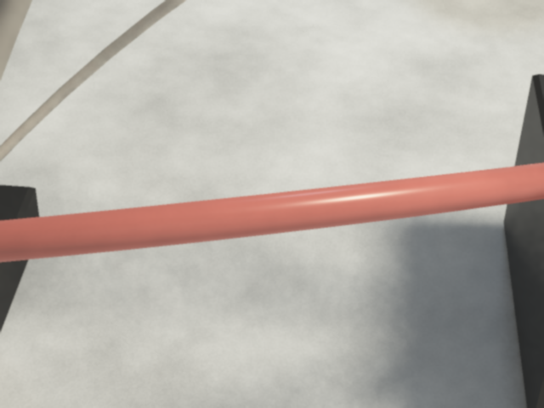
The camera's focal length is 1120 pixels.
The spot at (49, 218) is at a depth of 28.4 cm.
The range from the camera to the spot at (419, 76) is 58.7 cm.
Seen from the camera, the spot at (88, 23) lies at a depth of 62.2 cm.
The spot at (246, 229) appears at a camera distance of 28.5 cm.
